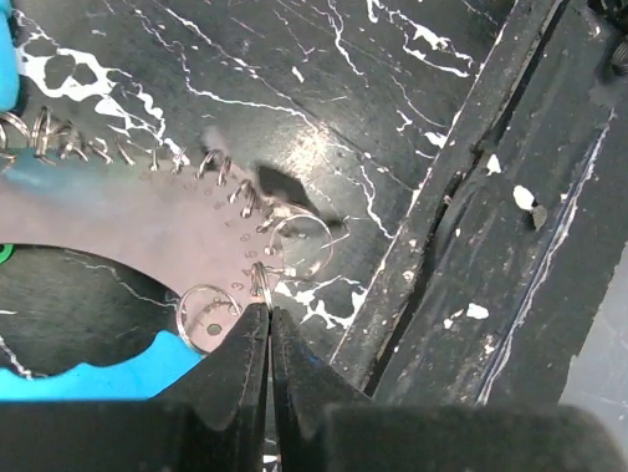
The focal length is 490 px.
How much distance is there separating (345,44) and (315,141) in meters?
0.054

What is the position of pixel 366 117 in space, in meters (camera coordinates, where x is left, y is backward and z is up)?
(-0.027, -0.263, 0.062)

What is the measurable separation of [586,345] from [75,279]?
12.03 inches

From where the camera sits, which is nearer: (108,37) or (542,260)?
(108,37)

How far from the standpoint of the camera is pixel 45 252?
0.202m

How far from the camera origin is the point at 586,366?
1.050ft

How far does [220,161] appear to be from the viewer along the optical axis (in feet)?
0.759

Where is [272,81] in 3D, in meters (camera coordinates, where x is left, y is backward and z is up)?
(0.021, -0.244, 0.076)

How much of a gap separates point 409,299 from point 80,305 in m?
0.173

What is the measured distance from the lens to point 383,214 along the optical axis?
0.873ft

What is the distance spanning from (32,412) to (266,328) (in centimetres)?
9.0

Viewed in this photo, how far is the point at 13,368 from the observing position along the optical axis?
7.72 inches

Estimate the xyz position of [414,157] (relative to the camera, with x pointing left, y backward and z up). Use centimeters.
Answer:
(-5.5, -27.4, 4.3)

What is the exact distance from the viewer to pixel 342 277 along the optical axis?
0.841 ft

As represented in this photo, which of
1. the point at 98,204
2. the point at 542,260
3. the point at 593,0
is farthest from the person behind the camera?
the point at 593,0

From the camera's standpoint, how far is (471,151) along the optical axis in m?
0.295

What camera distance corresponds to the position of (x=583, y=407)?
0.319 m

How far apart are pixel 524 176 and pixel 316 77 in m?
0.145

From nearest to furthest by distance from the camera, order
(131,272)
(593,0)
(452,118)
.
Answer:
(131,272) < (452,118) < (593,0)

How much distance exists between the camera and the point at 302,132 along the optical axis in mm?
249

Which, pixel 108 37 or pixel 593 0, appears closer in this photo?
pixel 108 37

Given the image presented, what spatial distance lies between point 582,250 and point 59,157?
12.00 inches

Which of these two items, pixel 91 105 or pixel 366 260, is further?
pixel 366 260
